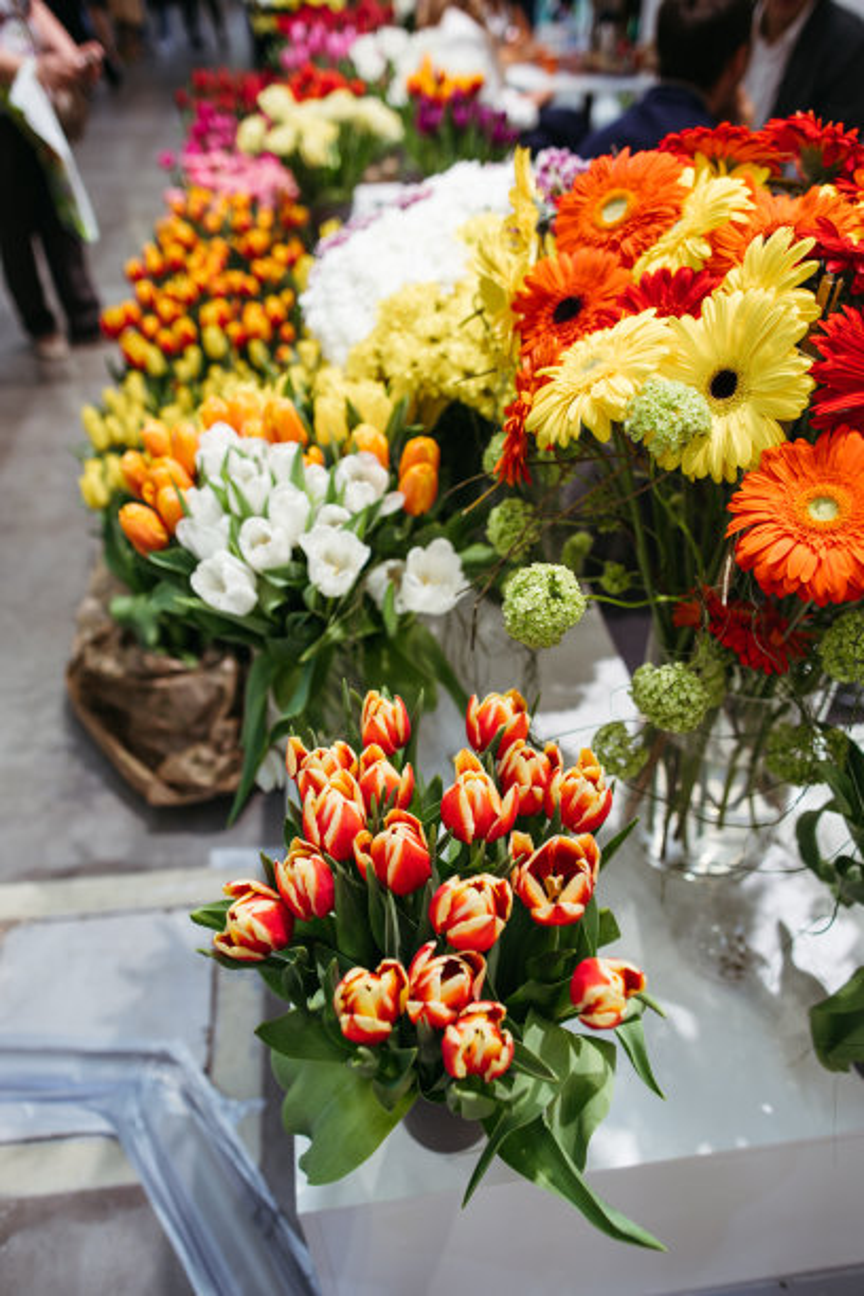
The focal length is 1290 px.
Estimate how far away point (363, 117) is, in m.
2.592
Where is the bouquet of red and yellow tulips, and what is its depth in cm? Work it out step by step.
Pixel: (443, 949)
Edges: (371, 695), (608, 1233)
Apparent size = √((608 − 371)² + (1233 − 695)²) = 588 px
True size ≈ 37.9 cm
Distance = focal length × true size ÷ apparent size = 1290 × 37.9 ÷ 588 = 83.1 cm
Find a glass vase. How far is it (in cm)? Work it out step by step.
Pixel: (712, 793)
Edges: (678, 871), (754, 697)
Apparent size = √((754 − 678)² + (871 − 697)²) = 190 px
True size ≈ 16.2 cm
Distance = focal length × true size ÷ apparent size = 1290 × 16.2 ÷ 190 = 110.0 cm
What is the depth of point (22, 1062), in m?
1.435
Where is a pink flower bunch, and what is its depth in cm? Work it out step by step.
Pixel: (240, 174)
Edges: (181, 162), (297, 189)
Apparent size = √((297 − 181)² + (189 − 162)²) = 119 px
True size ≈ 24.7 cm
Distance = focal length × true size ÷ apparent size = 1290 × 24.7 ÷ 119 = 267.8 cm
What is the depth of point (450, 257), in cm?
131.2
